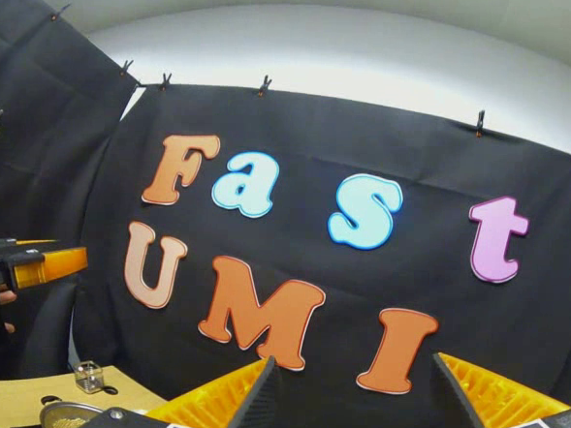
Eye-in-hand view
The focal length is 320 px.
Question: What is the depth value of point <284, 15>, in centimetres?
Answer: 191.6 cm

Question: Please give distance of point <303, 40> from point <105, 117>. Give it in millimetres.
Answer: 1401 mm

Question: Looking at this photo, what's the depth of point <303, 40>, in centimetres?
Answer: 180.9 cm

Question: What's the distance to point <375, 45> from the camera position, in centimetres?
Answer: 165.9 cm

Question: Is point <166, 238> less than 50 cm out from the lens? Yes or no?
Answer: no

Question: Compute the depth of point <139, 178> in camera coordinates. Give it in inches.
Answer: 43.9 in

